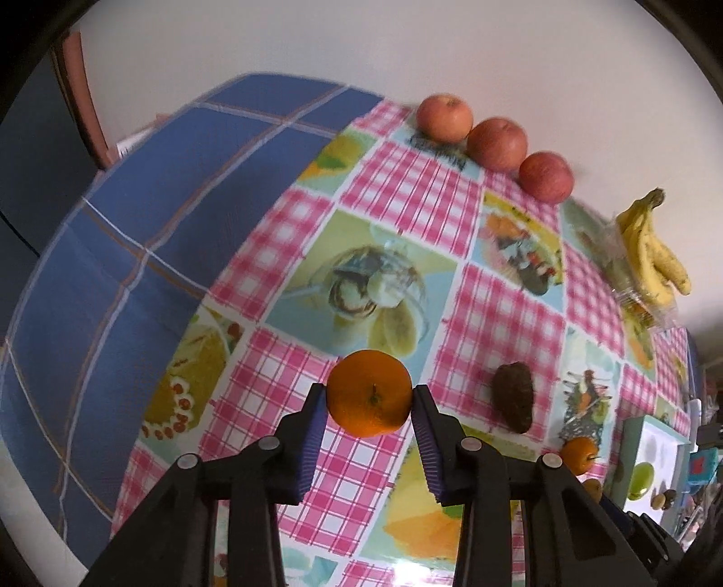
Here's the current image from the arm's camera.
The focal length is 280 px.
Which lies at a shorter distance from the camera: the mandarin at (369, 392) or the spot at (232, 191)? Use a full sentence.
Comparing how far the mandarin at (369, 392) and the spot at (232, 191) are from the camera, the nearer is the mandarin at (369, 392).
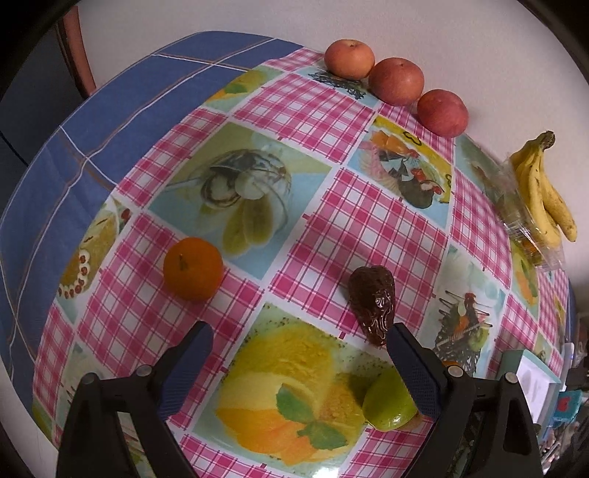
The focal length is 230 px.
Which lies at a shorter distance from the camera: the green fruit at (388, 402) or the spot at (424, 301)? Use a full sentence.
Comparing how far the green fruit at (388, 402) and the spot at (424, 301) are from the camera, the nearer is the green fruit at (388, 402).
